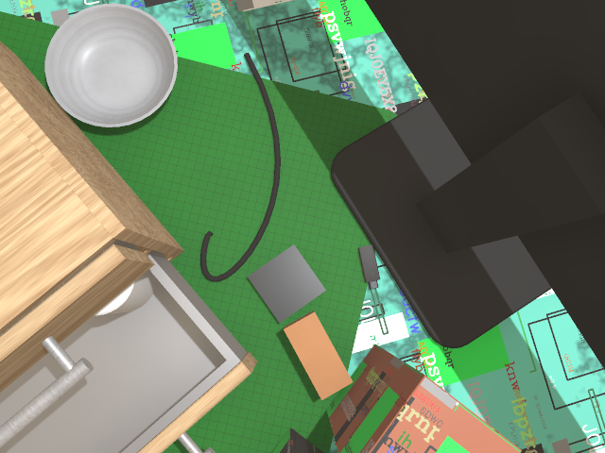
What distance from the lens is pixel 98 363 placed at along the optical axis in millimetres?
507

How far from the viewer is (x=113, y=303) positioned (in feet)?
1.439

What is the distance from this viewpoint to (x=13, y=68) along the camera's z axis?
0.458 m

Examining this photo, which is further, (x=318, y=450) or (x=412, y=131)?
(x=412, y=131)

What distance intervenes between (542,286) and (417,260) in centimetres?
12.3

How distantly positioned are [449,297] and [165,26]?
14.98 inches

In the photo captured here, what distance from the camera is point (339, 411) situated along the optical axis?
0.462 meters

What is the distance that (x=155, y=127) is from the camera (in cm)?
54.5

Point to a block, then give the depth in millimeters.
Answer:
(318, 355), 489 millimeters

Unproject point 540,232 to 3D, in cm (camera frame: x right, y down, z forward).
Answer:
(16.7, 0.4, 38.6)

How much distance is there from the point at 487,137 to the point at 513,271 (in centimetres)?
19.3

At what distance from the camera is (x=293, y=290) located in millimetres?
520

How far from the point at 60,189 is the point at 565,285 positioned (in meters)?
0.346

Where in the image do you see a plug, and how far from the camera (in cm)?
[369,265], 52.7 cm

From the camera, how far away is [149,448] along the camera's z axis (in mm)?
427

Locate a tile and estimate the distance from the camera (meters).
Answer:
(286, 283), 0.521 meters

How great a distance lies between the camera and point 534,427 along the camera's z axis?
20.47 inches

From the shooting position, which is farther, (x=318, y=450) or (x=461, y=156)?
(x=461, y=156)

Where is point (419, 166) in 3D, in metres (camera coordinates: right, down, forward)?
(0.113, -0.058, 0.535)
